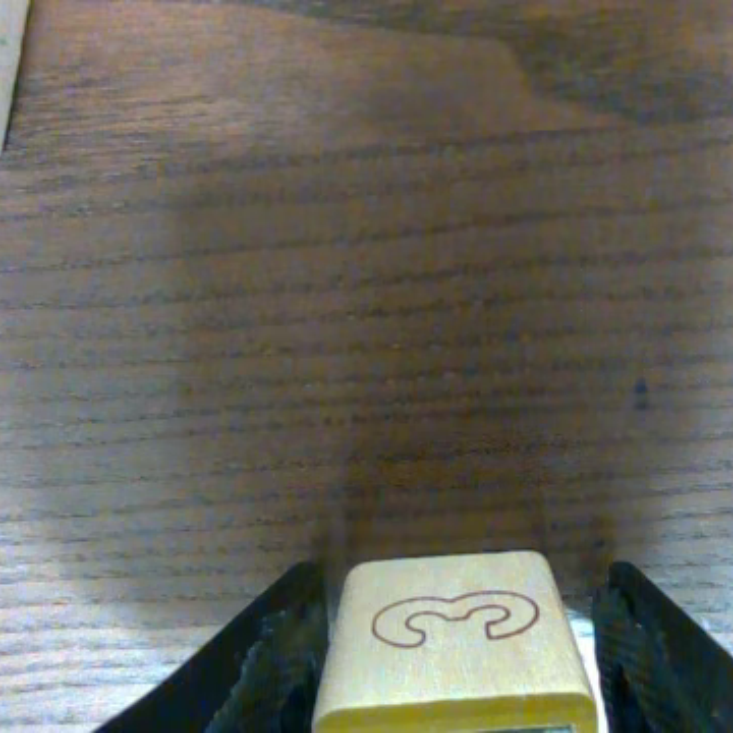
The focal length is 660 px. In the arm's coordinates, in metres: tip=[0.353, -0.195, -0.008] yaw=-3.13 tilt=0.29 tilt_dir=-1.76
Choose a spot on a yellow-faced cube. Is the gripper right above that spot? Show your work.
Yellow-faced cube: at (455, 624)
Going straight down, the gripper lands at: (448, 601)
Offset right in the image: about 0.000 m
Offset up in the image: about 0.006 m (as if seen from straight overhead; perspective puts the point's pixel below the landing spot)
Image right, in the arm's axes = (cos(yaw), sin(yaw)) = (cos(-3.13), sin(-3.13)) = (-1.000, -0.012)
Image up, in the arm's axes = (-sin(yaw), cos(yaw)) = (0.012, -1.000)
Move = offset right * image right + offset up * image up = 0.000 * (-1.000, -0.012) + 0.006 * (0.012, -1.000) = (0.000, -0.006) m
Goal = tip + move = (0.353, -0.195) + (0.000, -0.006) = (0.353, -0.201) m
Length of the move = sqrt(0.000^2 + (-0.006)^2) = 0.006 m
Lined up (within 0.02 m)? 0.006 < 0.02, so yes
